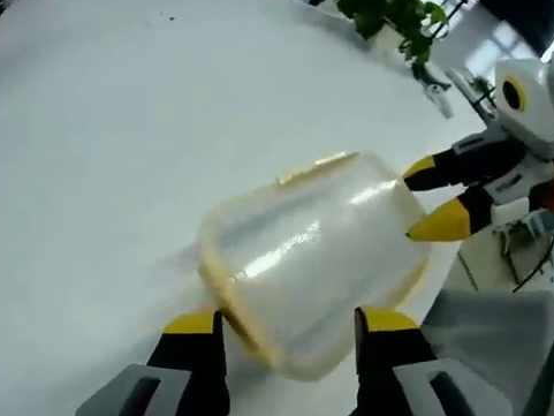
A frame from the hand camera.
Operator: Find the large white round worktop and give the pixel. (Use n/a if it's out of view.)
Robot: (88, 127)
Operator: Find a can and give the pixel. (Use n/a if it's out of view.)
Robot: n/a
